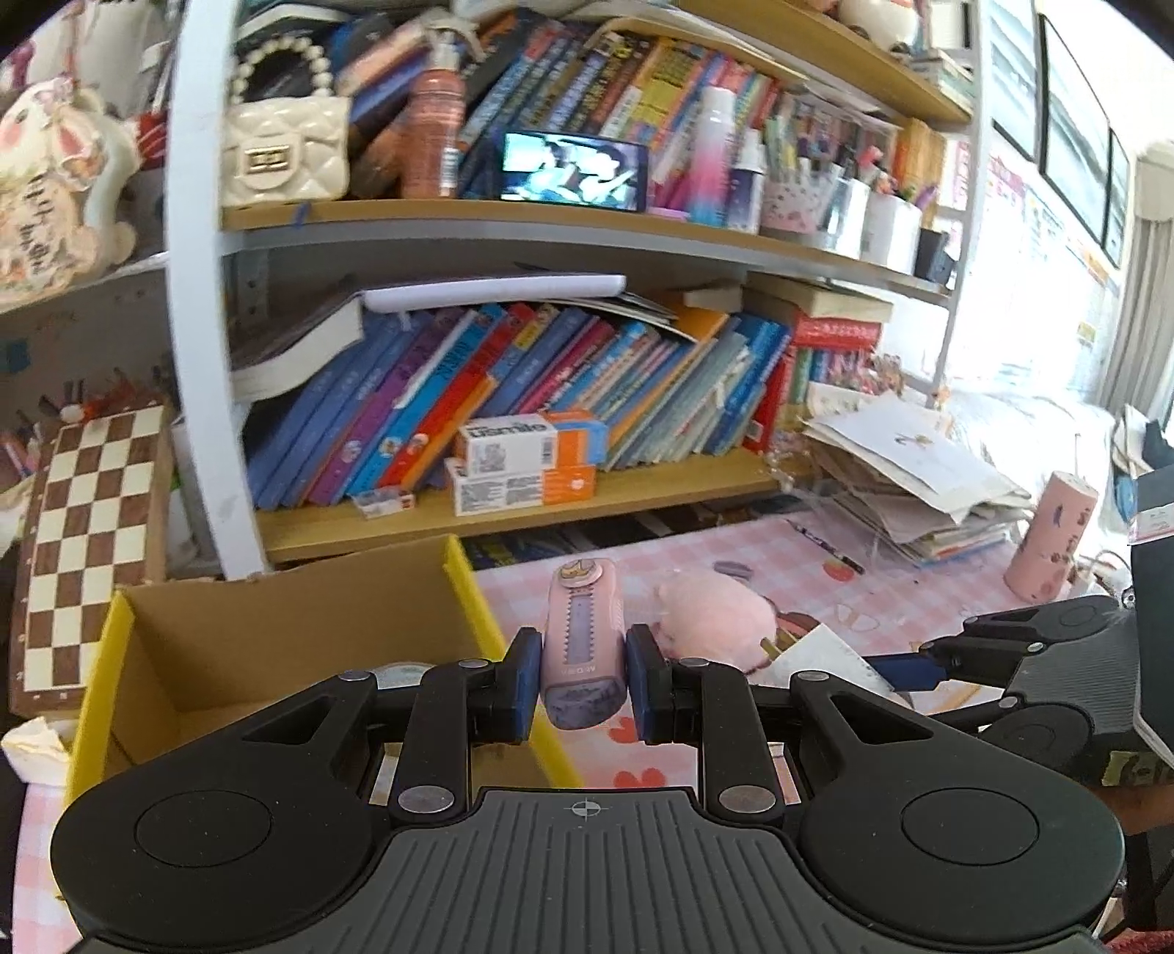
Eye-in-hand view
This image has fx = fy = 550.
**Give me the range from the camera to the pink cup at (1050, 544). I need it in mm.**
490 mm

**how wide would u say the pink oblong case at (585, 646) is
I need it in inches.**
0.8 in

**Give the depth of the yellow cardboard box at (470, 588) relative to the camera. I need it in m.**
0.302 m

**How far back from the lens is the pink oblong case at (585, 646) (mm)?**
126 mm

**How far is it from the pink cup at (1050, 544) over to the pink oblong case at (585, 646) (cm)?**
66.9 cm

